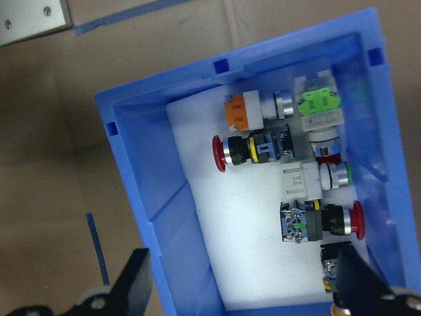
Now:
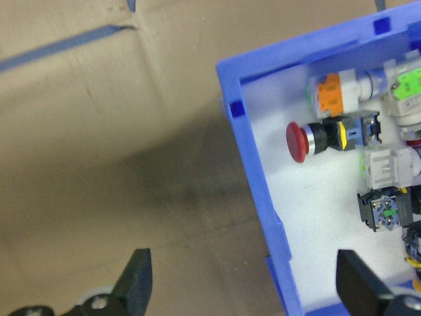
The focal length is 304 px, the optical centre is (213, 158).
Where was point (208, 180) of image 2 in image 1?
out of view
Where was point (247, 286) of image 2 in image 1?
out of view
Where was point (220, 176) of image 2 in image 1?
out of view
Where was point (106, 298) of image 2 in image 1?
on the gripper
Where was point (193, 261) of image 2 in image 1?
out of view
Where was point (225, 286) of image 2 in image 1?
out of view
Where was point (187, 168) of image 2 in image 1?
out of view
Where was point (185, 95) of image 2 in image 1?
out of view
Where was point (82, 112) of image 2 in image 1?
out of view
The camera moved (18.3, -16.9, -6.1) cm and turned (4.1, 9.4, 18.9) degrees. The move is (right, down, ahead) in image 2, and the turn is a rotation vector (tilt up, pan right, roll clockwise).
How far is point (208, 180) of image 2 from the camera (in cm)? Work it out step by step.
Same point in image 1: out of view, so can't triangulate
Estimated depth ≈ 32.7 cm
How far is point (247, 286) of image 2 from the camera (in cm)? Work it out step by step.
Same point in image 1: out of view, so can't triangulate
Estimated depth ≈ 35.1 cm
